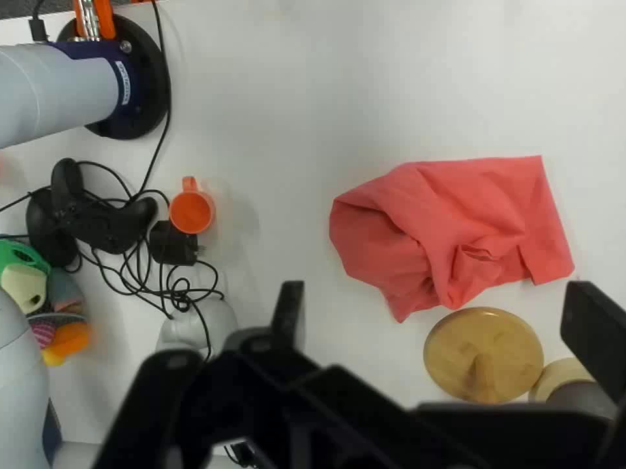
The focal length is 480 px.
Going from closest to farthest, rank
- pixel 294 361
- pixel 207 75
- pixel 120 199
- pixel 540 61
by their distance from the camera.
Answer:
pixel 294 361 < pixel 540 61 < pixel 207 75 < pixel 120 199

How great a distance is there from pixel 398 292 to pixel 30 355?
404 millimetres

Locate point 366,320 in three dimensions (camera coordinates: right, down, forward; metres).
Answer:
(0.082, 0.132, 0.726)

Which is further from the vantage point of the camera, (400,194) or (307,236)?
(307,236)

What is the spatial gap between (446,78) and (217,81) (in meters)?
0.29

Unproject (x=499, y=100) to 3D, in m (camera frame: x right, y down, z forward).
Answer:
(0.218, -0.156, 0.547)

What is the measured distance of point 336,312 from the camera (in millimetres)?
732

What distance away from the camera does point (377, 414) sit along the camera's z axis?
0.09 m

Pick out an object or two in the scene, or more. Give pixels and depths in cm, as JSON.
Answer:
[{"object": "coral-red garment", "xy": [454, 224], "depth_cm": 52.5}, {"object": "white table", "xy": [285, 98], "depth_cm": 61.3}, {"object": "orange mug", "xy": [193, 210], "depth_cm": 67.5}]

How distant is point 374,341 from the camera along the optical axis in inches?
29.04

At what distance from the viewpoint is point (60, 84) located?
19.81 inches

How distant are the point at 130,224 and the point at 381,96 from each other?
396 millimetres

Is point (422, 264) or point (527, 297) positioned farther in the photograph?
point (527, 297)

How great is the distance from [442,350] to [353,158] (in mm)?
310

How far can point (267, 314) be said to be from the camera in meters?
0.77

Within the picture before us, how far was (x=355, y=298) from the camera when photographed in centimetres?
71.3

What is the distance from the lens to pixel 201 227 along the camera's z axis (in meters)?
0.67

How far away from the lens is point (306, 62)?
588mm
